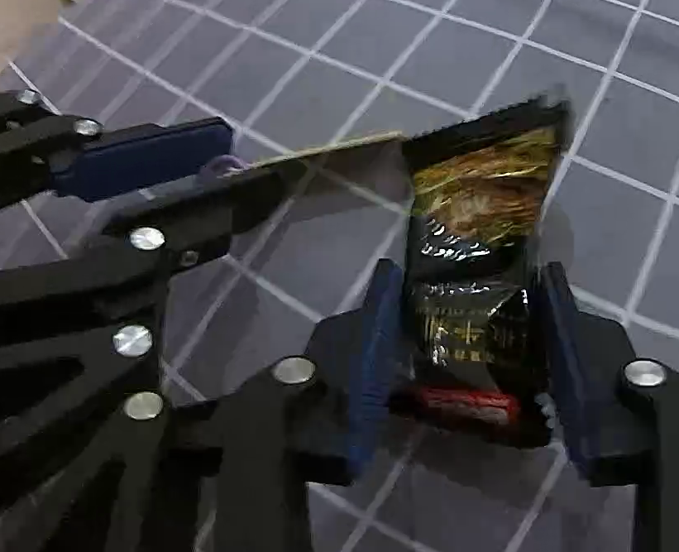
(1) Judge whether the surface at (x=203, y=93) lies more than 0.35 metres away from the camera.
Solution: no
(2) In terms of distance to the camera, which is greater: the black snack wrapper at (x=476, y=252) or the surface at (x=179, y=479)?
Solution: The black snack wrapper at (x=476, y=252) is more distant.
(3) distance camera the surface at (x=264, y=302)
Solution: Depth: 0.14 metres.
(4) I'm trying to tell which is farther from the camera, the surface at (x=224, y=63) or the surface at (x=521, y=267).
Solution: The surface at (x=224, y=63) sits farther back.
(5) am i right that the surface at (x=342, y=411) is further from camera than the surface at (x=501, y=448)
Solution: no
(6) what is distance between the black snack wrapper at (x=476, y=252) and the surface at (x=342, y=411)
Solution: That's roughly 0.04 metres.
